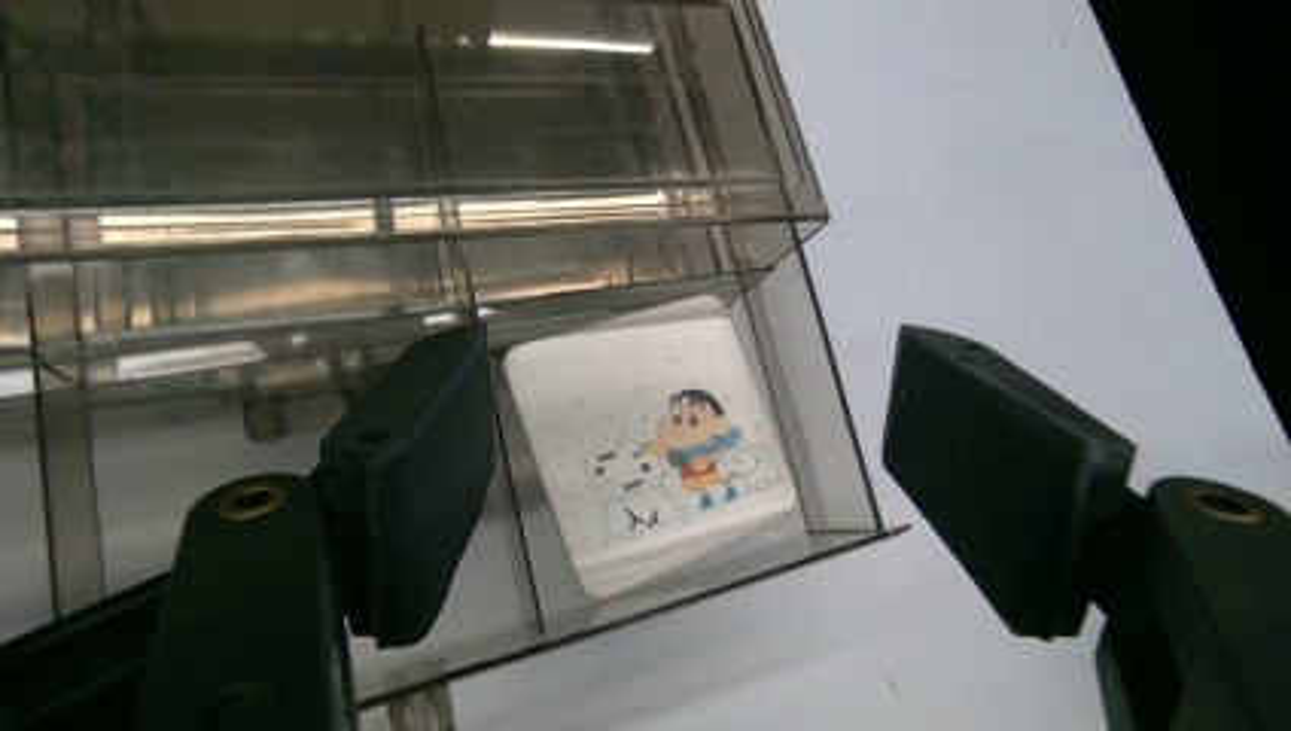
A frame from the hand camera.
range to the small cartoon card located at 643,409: 15.1cm.
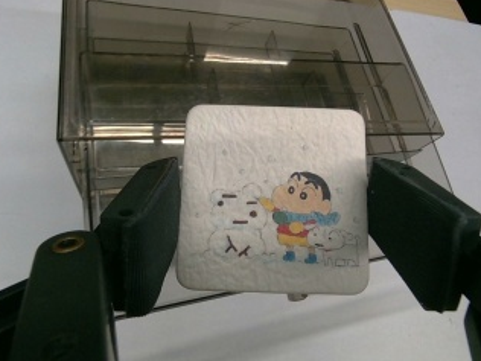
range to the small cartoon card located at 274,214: 8.8cm.
